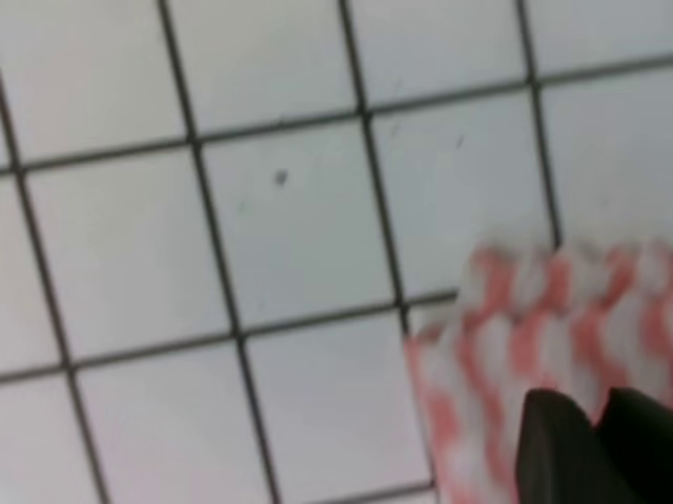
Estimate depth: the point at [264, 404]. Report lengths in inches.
6.6

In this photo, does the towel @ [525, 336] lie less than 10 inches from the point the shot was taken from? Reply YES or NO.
YES

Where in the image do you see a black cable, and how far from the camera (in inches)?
Black cable not visible

